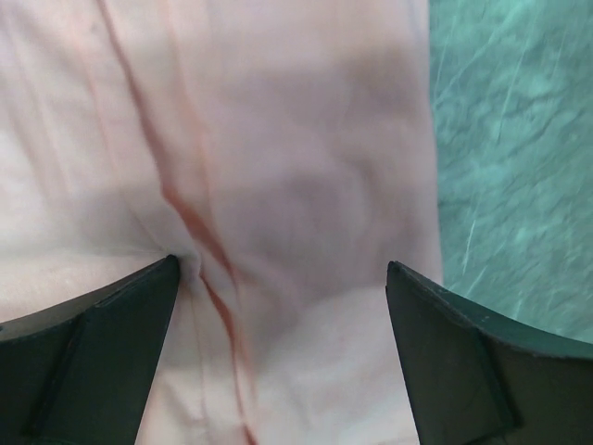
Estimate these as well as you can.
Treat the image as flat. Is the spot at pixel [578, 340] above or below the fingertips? below
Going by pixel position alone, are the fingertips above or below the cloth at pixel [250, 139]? below
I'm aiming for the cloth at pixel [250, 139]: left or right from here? left
